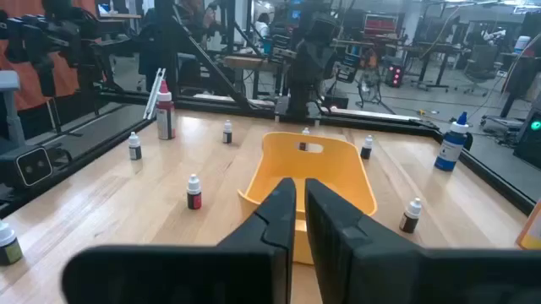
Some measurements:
fingertip distance (the yellow tray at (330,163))	340 mm.
